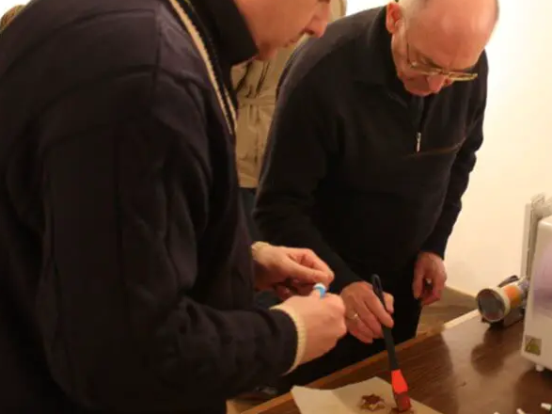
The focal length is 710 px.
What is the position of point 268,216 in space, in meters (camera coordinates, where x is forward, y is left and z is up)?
(1.58, 0.02, -0.02)

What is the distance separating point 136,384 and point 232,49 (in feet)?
1.28

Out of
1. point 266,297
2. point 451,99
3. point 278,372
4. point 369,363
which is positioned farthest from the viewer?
point 266,297

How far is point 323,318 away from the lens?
34.8 inches

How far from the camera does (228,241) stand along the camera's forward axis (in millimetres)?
825

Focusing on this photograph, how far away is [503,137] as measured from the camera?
2.97 metres

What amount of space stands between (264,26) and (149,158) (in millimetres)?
283

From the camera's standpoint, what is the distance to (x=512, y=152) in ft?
9.70

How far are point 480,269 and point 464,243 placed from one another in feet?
0.46

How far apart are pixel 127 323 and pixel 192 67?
0.25 m

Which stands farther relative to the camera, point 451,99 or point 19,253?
point 451,99

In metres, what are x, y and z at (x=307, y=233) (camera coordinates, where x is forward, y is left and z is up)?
(1.55, -0.07, -0.06)

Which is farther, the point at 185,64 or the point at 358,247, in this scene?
the point at 358,247

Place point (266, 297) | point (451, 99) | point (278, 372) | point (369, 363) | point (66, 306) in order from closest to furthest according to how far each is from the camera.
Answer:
point (66, 306)
point (278, 372)
point (369, 363)
point (451, 99)
point (266, 297)

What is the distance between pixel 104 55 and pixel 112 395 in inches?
12.8

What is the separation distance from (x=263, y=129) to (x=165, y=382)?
1.83 metres

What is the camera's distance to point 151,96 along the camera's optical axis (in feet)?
2.13

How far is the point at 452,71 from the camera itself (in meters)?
1.41

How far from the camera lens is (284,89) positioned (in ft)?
5.22

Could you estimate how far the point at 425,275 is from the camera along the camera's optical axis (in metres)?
1.79

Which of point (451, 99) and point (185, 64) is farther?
point (451, 99)

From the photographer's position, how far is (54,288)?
0.68 meters

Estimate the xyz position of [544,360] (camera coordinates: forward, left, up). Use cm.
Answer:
(131, -50, -29)
